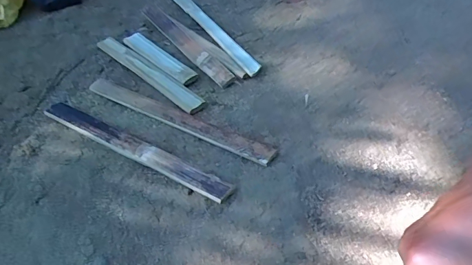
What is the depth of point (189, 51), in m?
0.810
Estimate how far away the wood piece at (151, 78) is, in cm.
76.8
